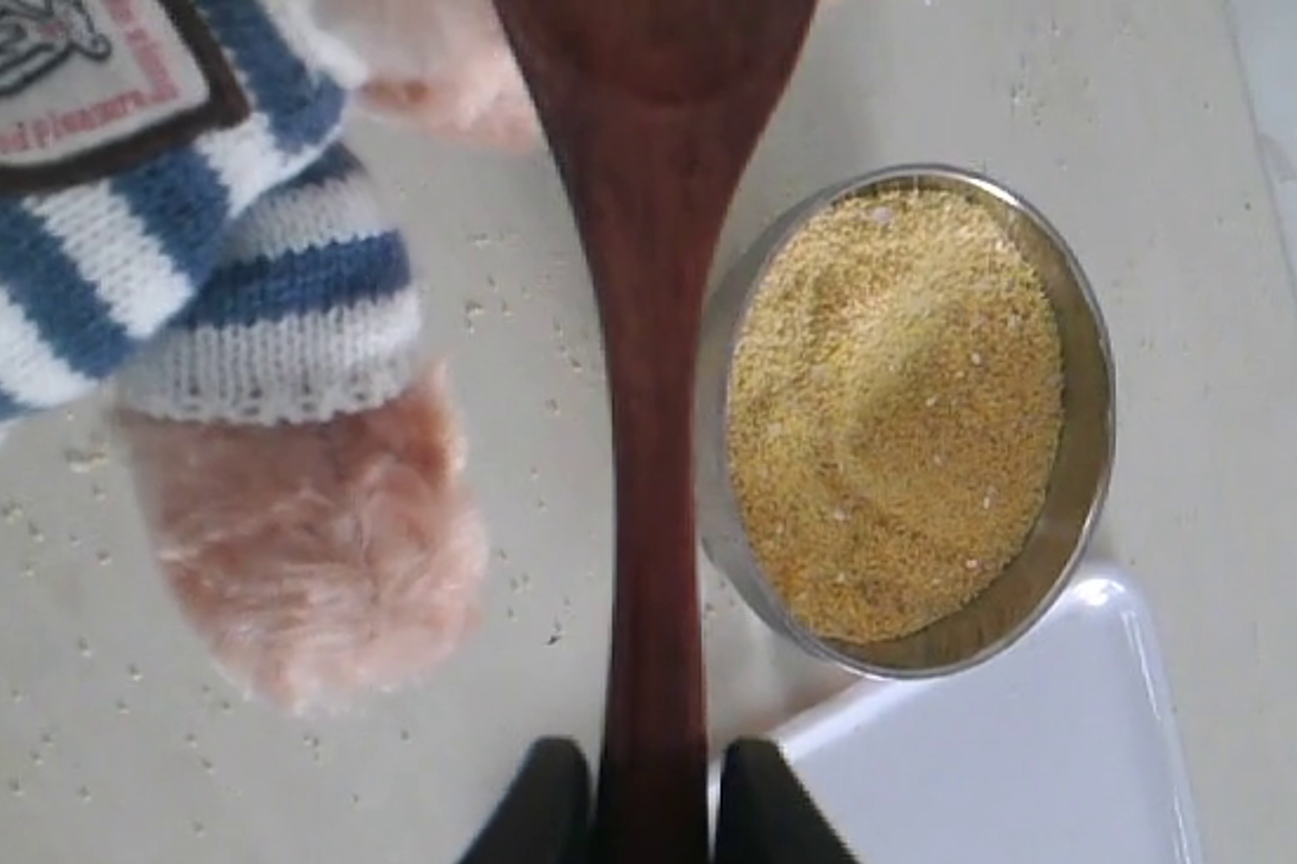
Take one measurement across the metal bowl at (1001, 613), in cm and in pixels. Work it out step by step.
Actual size ≈ 13.7 cm
Opposite edges: (899, 168), (911, 676)
Apparent size = √((911 − 899)² + (676 − 168)²) = 508 px
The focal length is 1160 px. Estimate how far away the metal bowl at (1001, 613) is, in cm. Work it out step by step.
Distance = focal length × actual size / apparent size = 1160 × 13.7 / 508 = 31.3 cm
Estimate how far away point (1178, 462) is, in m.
0.46
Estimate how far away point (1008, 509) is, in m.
0.36
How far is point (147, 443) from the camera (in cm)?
16.0
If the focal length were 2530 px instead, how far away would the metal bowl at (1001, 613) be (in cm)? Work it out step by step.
Distance = focal length × actual size / apparent size = 2530 × 13.7 / 508 = 68.2 cm
